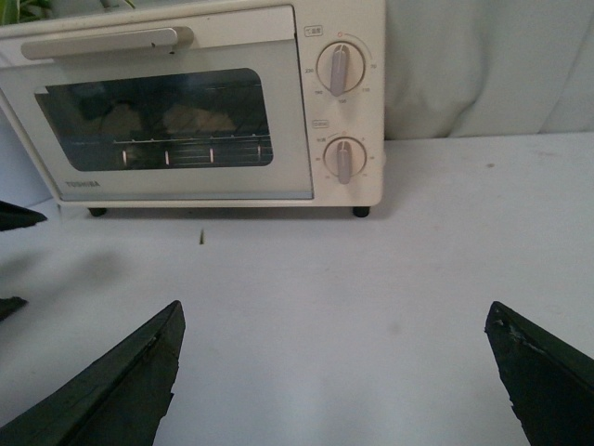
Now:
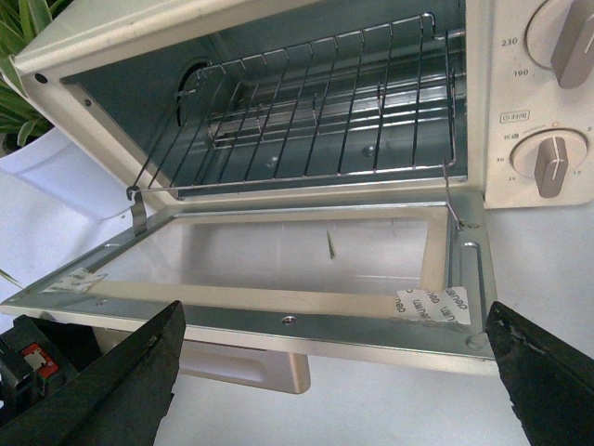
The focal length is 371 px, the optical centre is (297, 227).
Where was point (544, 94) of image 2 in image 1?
[333, 109]
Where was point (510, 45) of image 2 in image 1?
[309, 73]
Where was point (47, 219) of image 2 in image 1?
out of view
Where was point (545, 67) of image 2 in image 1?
[328, 89]
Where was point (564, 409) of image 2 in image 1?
on the gripper
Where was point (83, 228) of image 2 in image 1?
out of view
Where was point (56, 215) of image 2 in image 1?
out of view
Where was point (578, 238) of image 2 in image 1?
[377, 235]
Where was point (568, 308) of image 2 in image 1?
[362, 272]
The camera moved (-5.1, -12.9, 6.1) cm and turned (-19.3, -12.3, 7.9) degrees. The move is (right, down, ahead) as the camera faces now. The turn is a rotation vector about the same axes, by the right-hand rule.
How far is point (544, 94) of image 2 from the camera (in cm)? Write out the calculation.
In image 1: (333, 109)
Lens distortion: small
With the camera's turn undone = (333, 109) rotated by (19.3, 12.3, -7.9) degrees = (402, -74)
Shift in y = -74 - 94 = -168 px
Pixels from centre = -74 - 227 = -301 px
Depth = (focal length * move down - pixels from centre * move ahead) / shift = (371 * (-12.9) - (-301) * 6.1) / (-168) = (-4785.9 - (-1836.1)) / (-168) = -2949.8 / (-168) = 17.6 cm
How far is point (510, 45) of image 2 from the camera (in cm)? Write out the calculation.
In image 1: (309, 73)
Lens distortion: small
With the camera's turn undone = (309, 73) rotated by (19.3, 12.3, -7.9) degrees = (366, -120)
Shift in y = -120 - 45 = -165 px
Pixels from centre = -120 - 227 = -347 px
Depth = (focal length * move down - pixels from centre * move ahead) / shift = (371 * (-12.9) - (-347) * 6.1) / (-165) = (-4785.9 - (-2116.7)) / (-165) = -2669.2 / (-165) = 16.2 cm
